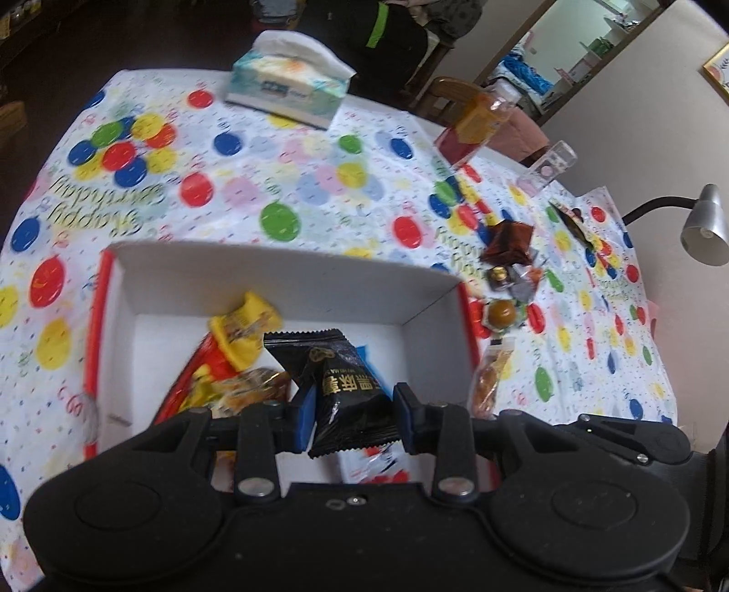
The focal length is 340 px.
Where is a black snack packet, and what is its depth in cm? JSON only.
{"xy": [355, 414], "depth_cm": 13.5}
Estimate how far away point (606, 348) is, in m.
0.552
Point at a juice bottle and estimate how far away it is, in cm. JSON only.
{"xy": [495, 103], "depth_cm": 41.2}
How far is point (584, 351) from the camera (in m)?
0.507
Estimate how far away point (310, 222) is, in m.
0.367
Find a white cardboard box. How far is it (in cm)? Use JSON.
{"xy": [158, 293], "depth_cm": 22.7}
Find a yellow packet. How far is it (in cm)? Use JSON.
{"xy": [239, 331], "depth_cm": 25.5}
